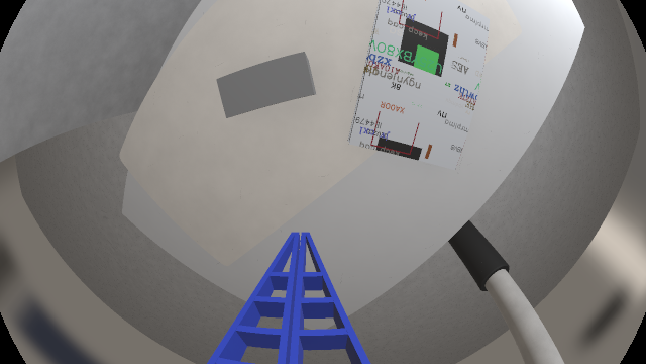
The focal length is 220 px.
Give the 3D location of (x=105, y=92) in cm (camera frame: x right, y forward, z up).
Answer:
(-63.8, 36.4, 26.2)

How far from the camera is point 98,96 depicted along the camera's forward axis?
343 mm

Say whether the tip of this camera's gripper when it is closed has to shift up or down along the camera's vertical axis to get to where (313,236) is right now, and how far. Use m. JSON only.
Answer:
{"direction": "down", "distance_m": 0.055}

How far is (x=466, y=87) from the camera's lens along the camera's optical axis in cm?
21.4

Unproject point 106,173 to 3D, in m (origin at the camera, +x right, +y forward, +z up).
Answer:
(-1.558, 1.001, 0.062)

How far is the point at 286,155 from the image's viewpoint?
0.268 meters

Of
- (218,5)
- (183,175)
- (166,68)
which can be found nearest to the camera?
(218,5)

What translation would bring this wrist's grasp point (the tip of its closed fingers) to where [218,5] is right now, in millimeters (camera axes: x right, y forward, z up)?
(-121, 84, 249)

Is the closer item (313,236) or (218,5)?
(218,5)

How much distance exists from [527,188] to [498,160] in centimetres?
138.1

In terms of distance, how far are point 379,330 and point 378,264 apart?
69.89 inches

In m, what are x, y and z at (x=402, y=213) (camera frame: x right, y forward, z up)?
(0.118, 0.305, -0.046)

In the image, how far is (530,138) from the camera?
251 mm

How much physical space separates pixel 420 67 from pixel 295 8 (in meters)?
0.162

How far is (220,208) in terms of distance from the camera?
30.0 centimetres

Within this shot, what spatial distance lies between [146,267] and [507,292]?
227.0cm

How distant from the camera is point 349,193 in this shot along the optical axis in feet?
0.958

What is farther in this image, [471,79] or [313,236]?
[313,236]

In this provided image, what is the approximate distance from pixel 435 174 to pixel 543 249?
8.010ft

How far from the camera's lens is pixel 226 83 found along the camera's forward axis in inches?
7.13

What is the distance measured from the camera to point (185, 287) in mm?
1404

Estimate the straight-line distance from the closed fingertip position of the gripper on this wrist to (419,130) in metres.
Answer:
0.206

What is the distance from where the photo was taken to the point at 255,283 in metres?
0.369

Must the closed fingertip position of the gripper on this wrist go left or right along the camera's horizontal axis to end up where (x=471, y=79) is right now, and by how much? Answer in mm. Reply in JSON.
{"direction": "right", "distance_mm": 199}

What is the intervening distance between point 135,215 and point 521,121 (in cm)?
72.6

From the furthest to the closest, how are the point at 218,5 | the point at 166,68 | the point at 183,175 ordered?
1. the point at 183,175
2. the point at 166,68
3. the point at 218,5
